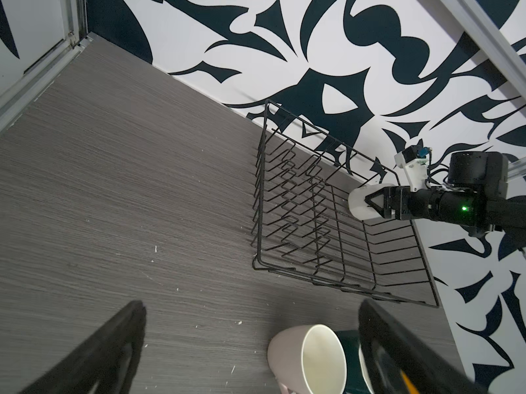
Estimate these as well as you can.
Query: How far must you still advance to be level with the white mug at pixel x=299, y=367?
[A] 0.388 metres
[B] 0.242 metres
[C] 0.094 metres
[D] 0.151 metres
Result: C
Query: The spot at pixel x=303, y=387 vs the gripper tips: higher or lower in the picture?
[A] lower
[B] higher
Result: A
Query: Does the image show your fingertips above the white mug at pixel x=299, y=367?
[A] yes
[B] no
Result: A
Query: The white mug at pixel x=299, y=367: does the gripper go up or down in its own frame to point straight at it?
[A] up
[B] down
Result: B
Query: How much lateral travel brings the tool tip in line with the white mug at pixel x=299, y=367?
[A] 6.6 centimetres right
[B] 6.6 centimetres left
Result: A
